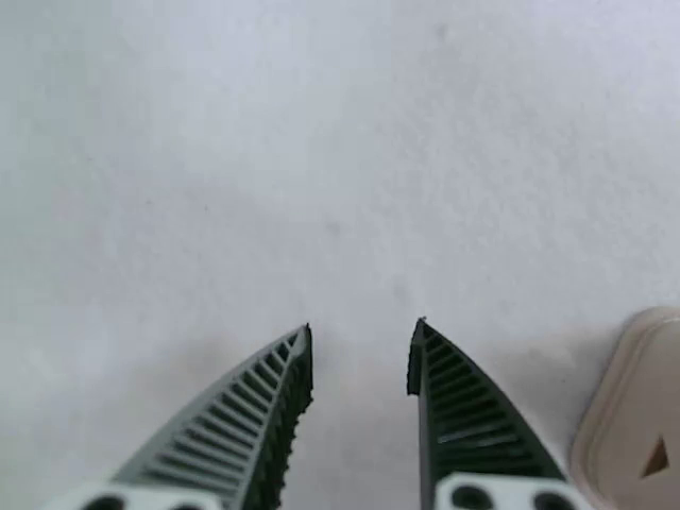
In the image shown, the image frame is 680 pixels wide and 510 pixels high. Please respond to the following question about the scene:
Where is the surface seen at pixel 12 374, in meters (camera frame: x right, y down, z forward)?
(-0.115, 0.043, 0.169)

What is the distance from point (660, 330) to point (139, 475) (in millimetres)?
167

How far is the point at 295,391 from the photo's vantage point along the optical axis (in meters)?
0.112

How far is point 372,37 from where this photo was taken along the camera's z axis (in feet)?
0.546

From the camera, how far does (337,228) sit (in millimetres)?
170

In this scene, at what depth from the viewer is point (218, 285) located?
6.73 inches

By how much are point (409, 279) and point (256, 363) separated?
75mm

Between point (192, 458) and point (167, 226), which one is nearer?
point (192, 458)

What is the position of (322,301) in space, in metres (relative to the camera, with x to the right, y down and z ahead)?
(-0.006, 0.017, 0.169)

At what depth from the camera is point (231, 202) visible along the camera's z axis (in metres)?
0.172

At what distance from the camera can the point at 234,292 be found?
17.1 cm

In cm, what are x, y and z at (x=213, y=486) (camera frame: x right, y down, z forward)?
(-2.1, 3.8, 8.0)

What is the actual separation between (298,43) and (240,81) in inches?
0.96

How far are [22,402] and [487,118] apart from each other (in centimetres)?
19.1

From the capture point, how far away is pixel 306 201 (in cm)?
17.1

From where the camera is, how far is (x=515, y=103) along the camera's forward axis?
0.170 m

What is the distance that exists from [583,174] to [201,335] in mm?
148

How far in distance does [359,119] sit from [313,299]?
0.214 ft

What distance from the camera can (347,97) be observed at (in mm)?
168

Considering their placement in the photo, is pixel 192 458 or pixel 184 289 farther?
pixel 184 289

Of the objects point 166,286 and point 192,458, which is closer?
point 192,458
